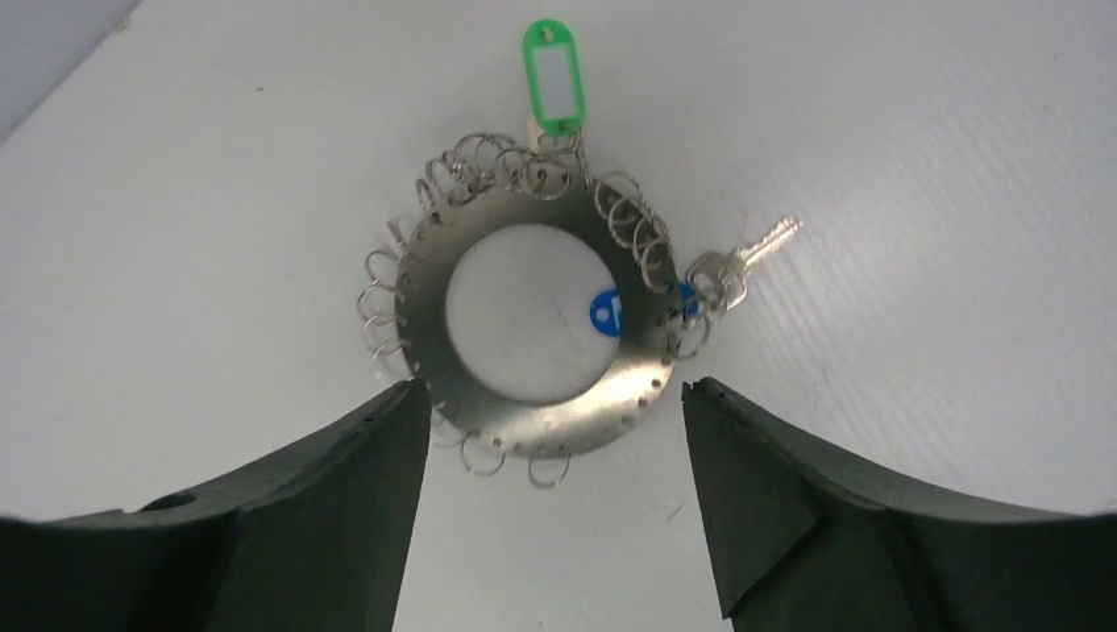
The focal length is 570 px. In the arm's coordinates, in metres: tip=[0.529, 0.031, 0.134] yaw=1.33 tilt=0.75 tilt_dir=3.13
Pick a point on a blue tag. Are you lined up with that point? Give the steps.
Blue tag: pixel (606, 303)
Where the gripper would land, going straight down: (612, 318)
Error right in the image ≈ -0.003 m
Error up in the image ≈ 0.007 m
Image right, in the arm's axes = (cos(yaw), sin(yaw)) = (cos(1.33), sin(1.33)) = (0.238, 0.971)
Image up, in the arm's axes = (-sin(yaw), cos(yaw)) = (-0.971, 0.238)
Move = error right × image right + error up × image up = -0.003 × (0.238, 0.971) + 0.007 × (-0.971, 0.238) = (-0.008, -0.001) m
New position = tip + move = (0.529, 0.031) + (-0.008, -0.001) = (0.521, 0.030) m
Distance to move = √((-0.008)² + (-0.001)²) = 0.008 m
Lined up (within 0.02 m)? 0.008 < 0.02, so yes
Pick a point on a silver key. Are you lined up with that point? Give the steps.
Silver key: pixel (719, 270)
Where the gripper would land, going straight down: (612, 318)
Error right in the image ≈ 0.048 m
Error up in the image ≈ 0.023 m
Image right, in the arm's axes = (cos(yaw), sin(yaw)) = (cos(1.33), sin(1.33)) = (0.238, 0.971)
Image up, in the arm's axes = (-sin(yaw), cos(yaw)) = (-0.971, 0.238)
Move = error right × image right + error up × image up = 0.048 × (0.238, 0.971) + 0.023 × (-0.971, 0.238) = (-0.011, 0.052) m
New position = tip + move = (0.529, 0.031) + (-0.011, 0.052) = (0.518, 0.083) m
Distance to move = √((-0.011)² + 0.052²) = 0.053 m
Lined up (within 0.02 m)? 0.053 ≥ 0.02, so no
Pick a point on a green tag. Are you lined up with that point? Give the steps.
Green tag: pixel (548, 40)
Where the gripper would land, going straight down: (612, 318)
Error right in the image ≈ -0.030 m
Error up in the image ≈ 0.126 m
Image right, in the arm's axes = (cos(yaw), sin(yaw)) = (cos(1.33), sin(1.33)) = (0.238, 0.971)
Image up, in the arm's axes = (-sin(yaw), cos(yaw)) = (-0.971, 0.238)
Move = error right × image right + error up × image up = -0.030 × (0.238, 0.971) + 0.126 × (-0.971, 0.238) = (-0.129, 0.001) m
New position = tip + move = (0.529, 0.031) + (-0.129, 0.001) = (0.400, 0.032) m
Distance to move = √((-0.129)² + 0.001²) = 0.129 m
Lined up (within 0.02 m)? 0.129 ≥ 0.02, so no
